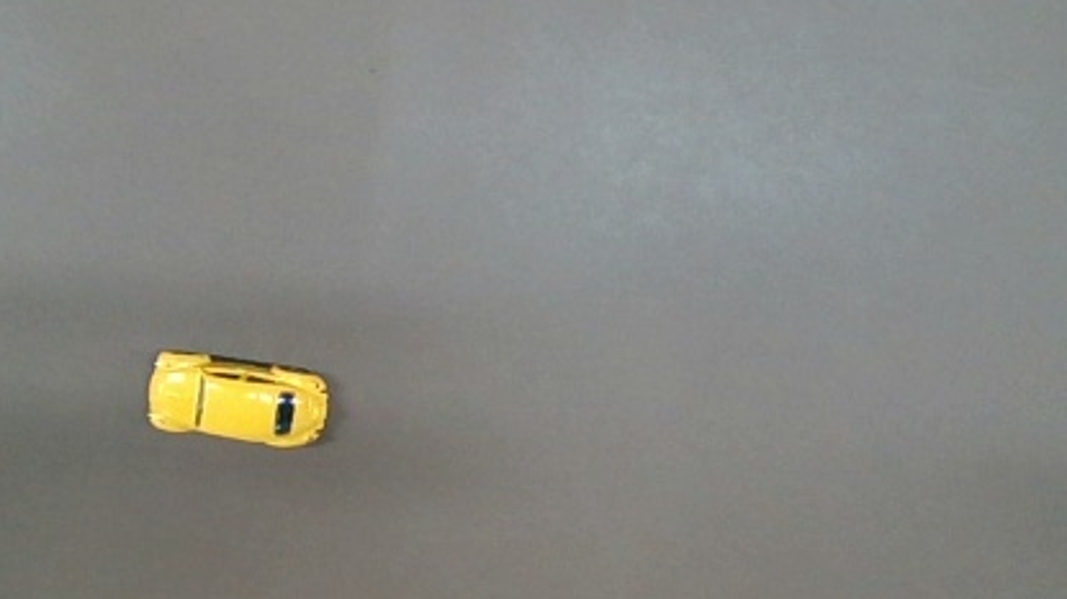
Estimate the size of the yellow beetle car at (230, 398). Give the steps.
Actual size ≈ 10.3 cm
Edge pixels: (149, 387), (327, 413)
Size in the image = √((327 - 149)² + (413 - 387)²) = 180 px
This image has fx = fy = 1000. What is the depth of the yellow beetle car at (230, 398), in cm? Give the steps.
Distance = focal length × actual size / size in the image = 1000 × 10.3 / 180 = 57.2 cm
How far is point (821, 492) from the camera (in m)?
0.61
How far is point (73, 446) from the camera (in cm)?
61.2
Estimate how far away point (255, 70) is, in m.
0.59
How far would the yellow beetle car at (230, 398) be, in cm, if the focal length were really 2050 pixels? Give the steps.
Distance = focal length × actual size / size in the image = 2050 × 10.3 / 180 = 117.3 cm
